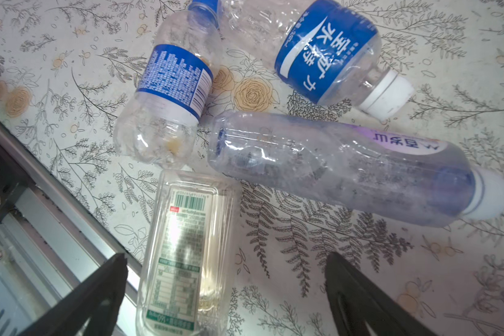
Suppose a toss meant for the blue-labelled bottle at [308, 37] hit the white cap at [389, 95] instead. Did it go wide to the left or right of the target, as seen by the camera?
Right.
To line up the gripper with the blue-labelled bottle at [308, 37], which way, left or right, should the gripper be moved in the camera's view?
Right.
